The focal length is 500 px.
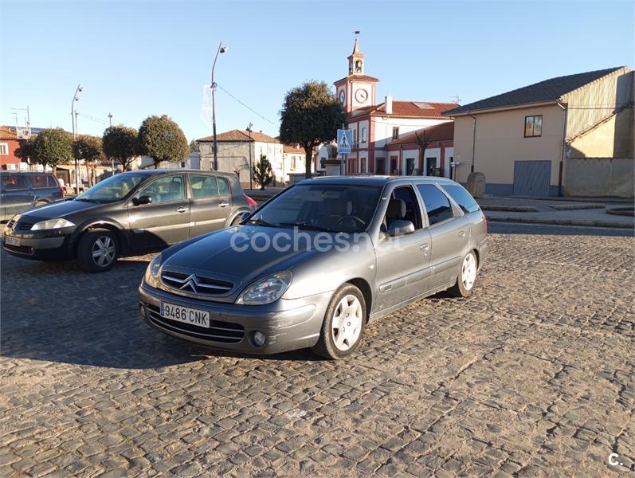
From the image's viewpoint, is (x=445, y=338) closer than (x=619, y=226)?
Yes

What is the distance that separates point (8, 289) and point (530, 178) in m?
32.9

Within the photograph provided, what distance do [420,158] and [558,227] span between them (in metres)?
42.1

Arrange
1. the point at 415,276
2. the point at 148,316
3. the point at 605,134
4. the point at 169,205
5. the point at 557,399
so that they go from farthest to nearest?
the point at 605,134 > the point at 169,205 > the point at 415,276 > the point at 148,316 > the point at 557,399

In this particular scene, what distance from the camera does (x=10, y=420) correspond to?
127 inches

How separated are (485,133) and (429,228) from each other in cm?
3399

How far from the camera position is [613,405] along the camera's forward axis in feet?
11.5

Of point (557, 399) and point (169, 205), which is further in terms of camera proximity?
point (169, 205)

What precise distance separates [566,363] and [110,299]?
510 centimetres

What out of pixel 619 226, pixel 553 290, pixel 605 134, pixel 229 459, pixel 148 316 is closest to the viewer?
pixel 229 459

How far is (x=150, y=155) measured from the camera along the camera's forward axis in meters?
49.6

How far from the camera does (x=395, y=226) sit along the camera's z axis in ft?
15.7

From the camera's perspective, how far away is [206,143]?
69.4 m

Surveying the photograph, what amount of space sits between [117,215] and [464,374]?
5987mm

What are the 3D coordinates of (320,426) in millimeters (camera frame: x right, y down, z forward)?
(21, 1208, 3193)

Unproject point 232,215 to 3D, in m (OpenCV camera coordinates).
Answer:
(-1.63, -0.45, 9.51)

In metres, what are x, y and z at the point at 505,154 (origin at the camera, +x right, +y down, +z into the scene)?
(13.30, -6.00, 35.09)

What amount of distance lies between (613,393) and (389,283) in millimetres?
1973

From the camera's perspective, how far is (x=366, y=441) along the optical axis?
302 cm

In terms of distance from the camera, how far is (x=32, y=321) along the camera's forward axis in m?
5.29

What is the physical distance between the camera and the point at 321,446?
2959 mm

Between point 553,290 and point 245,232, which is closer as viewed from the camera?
point 245,232

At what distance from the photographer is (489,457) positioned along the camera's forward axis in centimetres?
287
